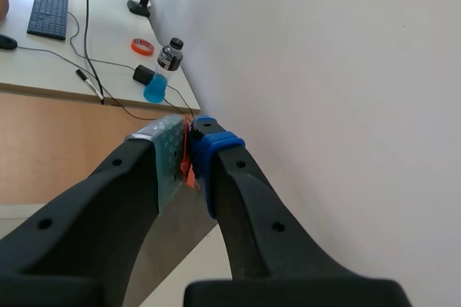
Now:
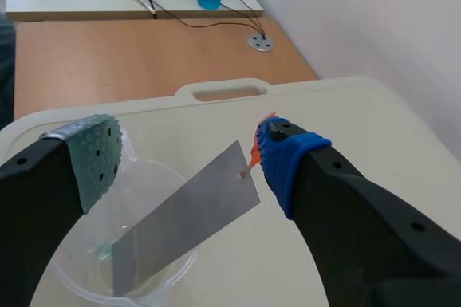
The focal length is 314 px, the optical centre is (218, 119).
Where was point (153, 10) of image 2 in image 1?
[101, 96]
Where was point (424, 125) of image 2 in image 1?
hidden
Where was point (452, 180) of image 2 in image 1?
hidden
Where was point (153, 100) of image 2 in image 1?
hidden
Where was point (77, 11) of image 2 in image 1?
[29, 86]
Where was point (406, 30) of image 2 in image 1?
[305, 156]
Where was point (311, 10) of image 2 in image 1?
[238, 120]
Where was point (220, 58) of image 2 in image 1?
hidden
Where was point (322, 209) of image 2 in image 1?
on the gripper
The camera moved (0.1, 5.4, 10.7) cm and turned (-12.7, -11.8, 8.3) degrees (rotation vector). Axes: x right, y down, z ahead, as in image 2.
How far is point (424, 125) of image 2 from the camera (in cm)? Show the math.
In image 1: hidden, so can't triangulate
Depth by eye ≈ 43.8 cm
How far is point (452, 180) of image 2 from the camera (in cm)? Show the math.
In image 1: hidden, so can't triangulate
Depth by eye ≈ 38.1 cm
